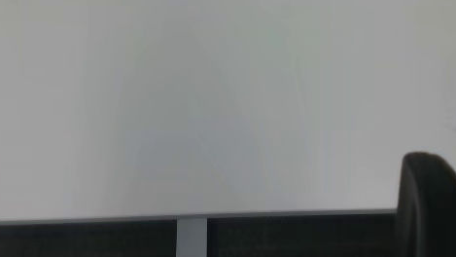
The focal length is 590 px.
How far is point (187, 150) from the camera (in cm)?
48.1
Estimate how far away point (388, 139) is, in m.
0.48
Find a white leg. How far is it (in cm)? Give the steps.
Position in the image: (192, 252)
Edge pixels: (176, 252), (206, 252)
Size in pixels = 206 - 176 = 30 px
Real size ≈ 5.8 cm
Distance = focal length * real size / size in pixels = 590 * 5.8 / 30 = 114.1 cm
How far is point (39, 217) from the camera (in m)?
0.46
